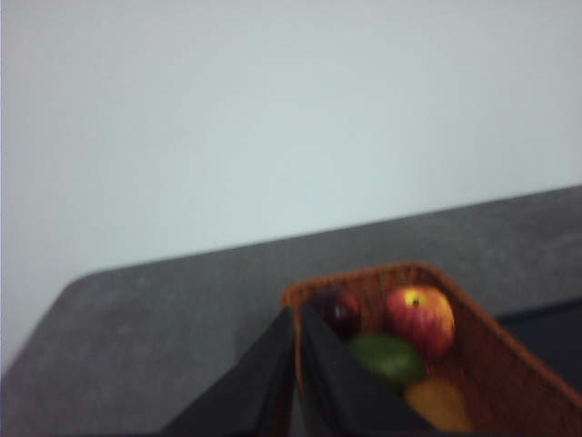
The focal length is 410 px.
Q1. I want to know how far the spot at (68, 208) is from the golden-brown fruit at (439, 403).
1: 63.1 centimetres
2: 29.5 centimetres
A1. 1: 63.1 centimetres

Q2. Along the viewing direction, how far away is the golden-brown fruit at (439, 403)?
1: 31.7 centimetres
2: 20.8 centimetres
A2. 1: 31.7 centimetres

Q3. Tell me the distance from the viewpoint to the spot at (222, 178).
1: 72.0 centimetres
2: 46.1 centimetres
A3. 1: 72.0 centimetres

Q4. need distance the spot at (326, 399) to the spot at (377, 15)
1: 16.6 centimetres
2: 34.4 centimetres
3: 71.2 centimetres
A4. 3: 71.2 centimetres

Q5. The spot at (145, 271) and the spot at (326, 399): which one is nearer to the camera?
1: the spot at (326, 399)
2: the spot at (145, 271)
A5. 1: the spot at (326, 399)

